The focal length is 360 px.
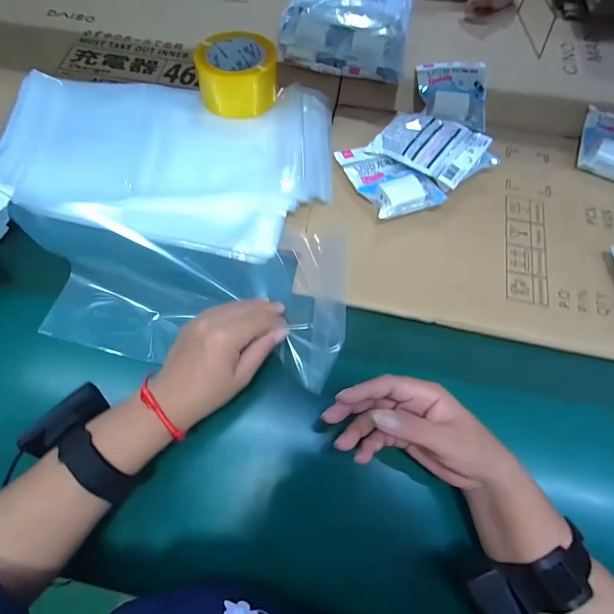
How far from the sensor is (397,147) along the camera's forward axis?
1.576 ft

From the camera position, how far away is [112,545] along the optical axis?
302 mm

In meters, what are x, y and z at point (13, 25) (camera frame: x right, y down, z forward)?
(-0.461, -0.440, 0.545)

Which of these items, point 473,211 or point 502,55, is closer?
point 473,211

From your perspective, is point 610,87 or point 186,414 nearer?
point 186,414

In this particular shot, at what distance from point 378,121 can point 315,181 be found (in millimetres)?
159

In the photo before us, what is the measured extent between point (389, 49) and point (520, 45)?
0.824 ft

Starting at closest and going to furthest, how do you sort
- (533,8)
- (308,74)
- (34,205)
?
(34,205)
(308,74)
(533,8)

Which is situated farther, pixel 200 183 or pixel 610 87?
pixel 610 87

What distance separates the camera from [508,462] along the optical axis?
30.4 centimetres

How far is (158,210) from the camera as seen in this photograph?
42.7cm

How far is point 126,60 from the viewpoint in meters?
0.550

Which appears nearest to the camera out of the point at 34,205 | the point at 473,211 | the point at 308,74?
the point at 34,205

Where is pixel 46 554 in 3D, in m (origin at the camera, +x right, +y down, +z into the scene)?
(-0.184, 0.175, 0.237)

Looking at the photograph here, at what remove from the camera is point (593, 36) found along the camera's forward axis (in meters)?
0.633

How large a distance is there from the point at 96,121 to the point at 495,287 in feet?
1.816

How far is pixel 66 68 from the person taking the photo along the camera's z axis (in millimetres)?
534

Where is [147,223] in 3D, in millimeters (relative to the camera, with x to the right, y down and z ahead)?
(-189, -98, 415)

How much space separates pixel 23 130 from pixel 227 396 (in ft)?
1.531

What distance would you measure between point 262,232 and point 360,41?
0.310m

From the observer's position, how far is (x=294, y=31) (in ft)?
1.692

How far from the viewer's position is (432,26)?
614 millimetres

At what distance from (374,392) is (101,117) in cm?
50.4
